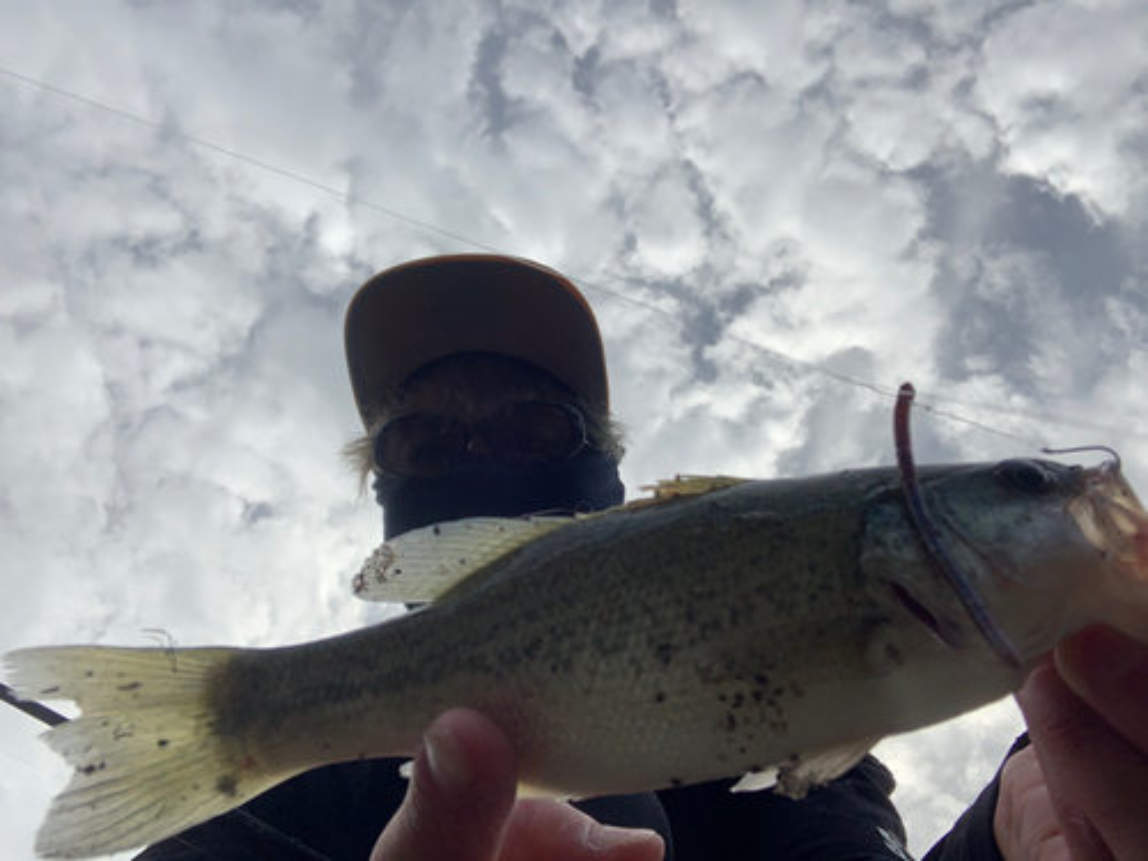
the sunglasses length estimate: 144 mm
